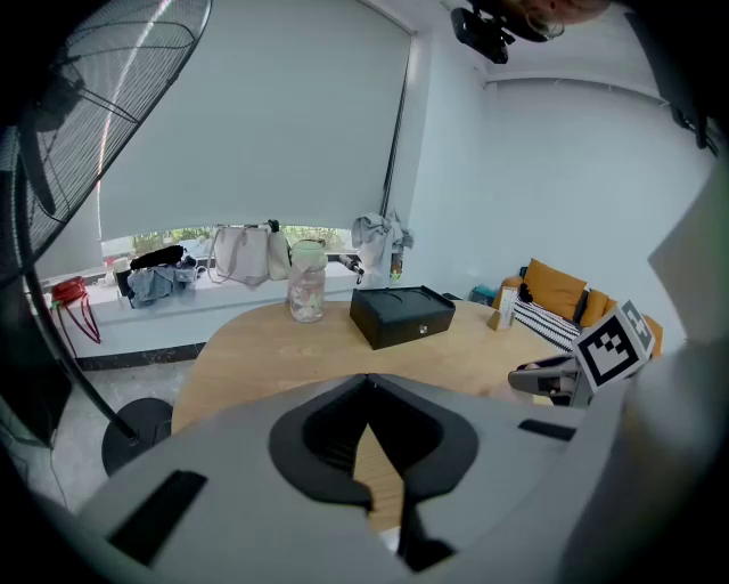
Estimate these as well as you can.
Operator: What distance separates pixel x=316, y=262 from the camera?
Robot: Close to 0.346 m.
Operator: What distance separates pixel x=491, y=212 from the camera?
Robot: Close to 1.394 m.
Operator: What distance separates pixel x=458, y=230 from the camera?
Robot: Close to 1.477 m.
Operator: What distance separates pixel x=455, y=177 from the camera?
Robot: Close to 1.162 m.
